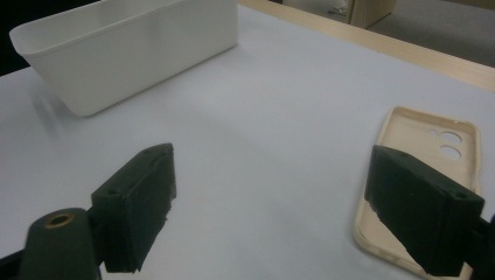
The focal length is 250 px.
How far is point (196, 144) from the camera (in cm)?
27.4
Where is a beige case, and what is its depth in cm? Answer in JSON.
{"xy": [440, 139], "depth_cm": 24.6}
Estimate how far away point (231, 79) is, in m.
0.35
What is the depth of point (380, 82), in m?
0.32
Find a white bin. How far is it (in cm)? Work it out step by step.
Position in the image: (104, 49)
Edge pixels: (39, 74), (236, 15)
Size in the image = √((236 - 39)² + (74 - 15)²) = 206 px
Physical size ≈ 25.7 cm
Depth = focal length · physical size / size in the image = 250 · 25.7 / 206 = 31.2 cm
